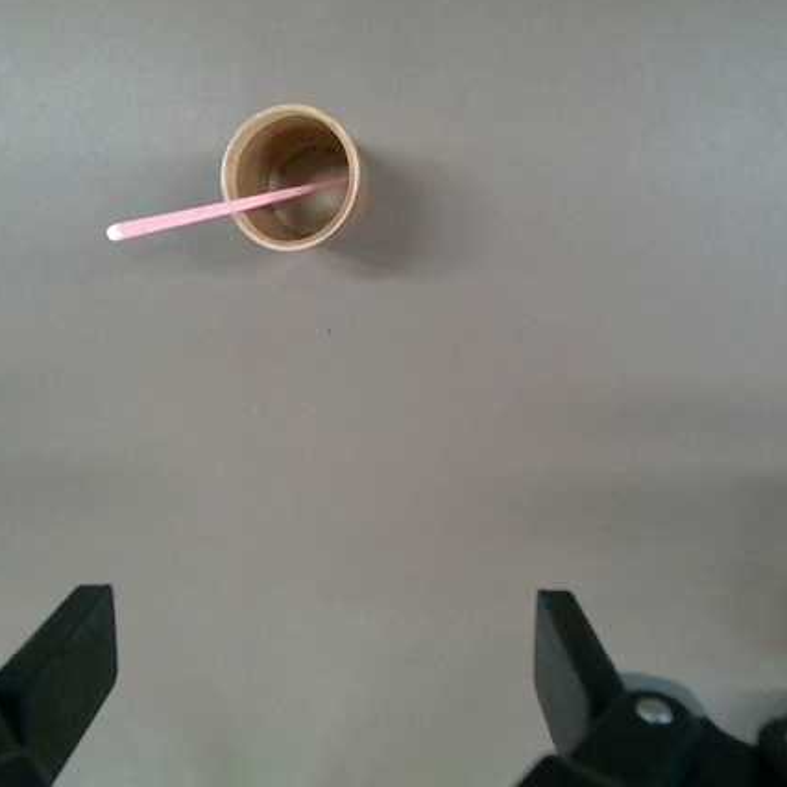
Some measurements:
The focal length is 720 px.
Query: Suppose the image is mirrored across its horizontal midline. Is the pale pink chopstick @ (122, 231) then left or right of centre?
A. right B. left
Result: B.
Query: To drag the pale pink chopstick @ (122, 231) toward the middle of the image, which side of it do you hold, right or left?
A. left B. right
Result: B.
